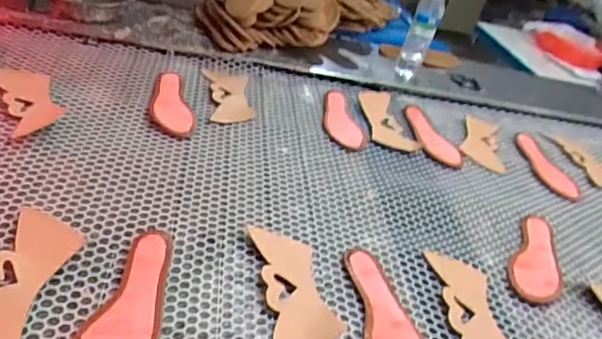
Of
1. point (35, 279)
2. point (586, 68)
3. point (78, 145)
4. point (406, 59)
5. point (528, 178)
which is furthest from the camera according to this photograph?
point (586, 68)

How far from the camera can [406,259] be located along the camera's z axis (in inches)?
28.23

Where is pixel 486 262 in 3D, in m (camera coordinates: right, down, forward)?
(0.279, 0.140, 0.753)

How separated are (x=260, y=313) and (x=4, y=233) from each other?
318 mm

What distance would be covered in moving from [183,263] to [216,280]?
0.156 ft

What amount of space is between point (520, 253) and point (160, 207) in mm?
549

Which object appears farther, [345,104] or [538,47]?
[538,47]

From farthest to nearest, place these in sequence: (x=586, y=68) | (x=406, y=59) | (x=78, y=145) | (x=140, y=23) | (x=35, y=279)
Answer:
(x=586, y=68), (x=406, y=59), (x=140, y=23), (x=78, y=145), (x=35, y=279)

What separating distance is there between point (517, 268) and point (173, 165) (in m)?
0.545

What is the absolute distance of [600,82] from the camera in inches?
56.84

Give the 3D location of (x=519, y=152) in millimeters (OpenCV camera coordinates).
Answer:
(454, -35, 1043)

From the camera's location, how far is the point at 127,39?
103.6 centimetres

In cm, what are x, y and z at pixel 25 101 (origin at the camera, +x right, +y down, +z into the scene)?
(-43.8, -10.7, 79.6)

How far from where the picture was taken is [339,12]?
117.8 centimetres

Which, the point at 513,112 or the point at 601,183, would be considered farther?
the point at 513,112

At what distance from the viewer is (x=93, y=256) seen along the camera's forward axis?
23.67 inches

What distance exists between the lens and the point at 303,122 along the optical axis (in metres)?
0.971

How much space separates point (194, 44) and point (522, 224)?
74.2 centimetres

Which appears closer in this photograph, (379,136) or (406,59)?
(379,136)

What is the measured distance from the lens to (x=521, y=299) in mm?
702

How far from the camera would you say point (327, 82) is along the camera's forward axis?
44.32 inches

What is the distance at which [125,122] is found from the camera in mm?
829

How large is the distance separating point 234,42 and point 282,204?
18.69 inches
